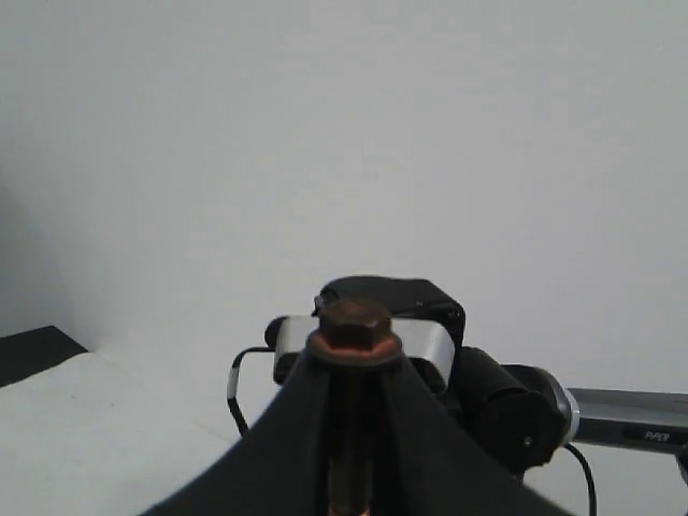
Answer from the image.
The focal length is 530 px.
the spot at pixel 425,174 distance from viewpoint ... 64.2 centimetres
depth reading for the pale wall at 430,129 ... 63.2 centimetres
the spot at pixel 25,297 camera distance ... 79.5 centimetres
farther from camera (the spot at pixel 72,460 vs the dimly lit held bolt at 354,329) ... The spot at pixel 72,460
